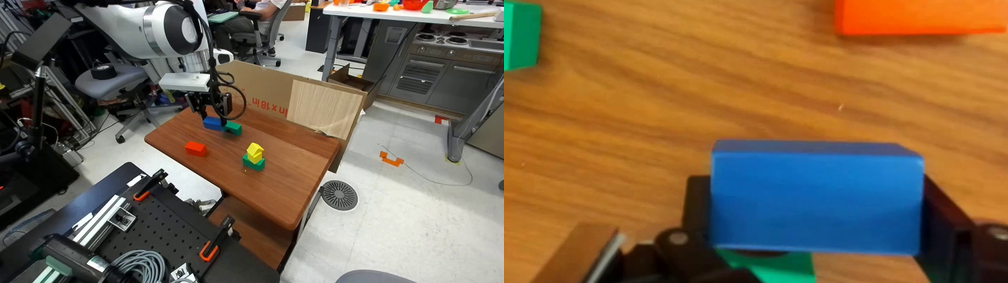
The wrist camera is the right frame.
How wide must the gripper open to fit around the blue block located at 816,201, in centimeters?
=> 3.4 cm
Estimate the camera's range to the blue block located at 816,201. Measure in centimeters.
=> 15.2 cm
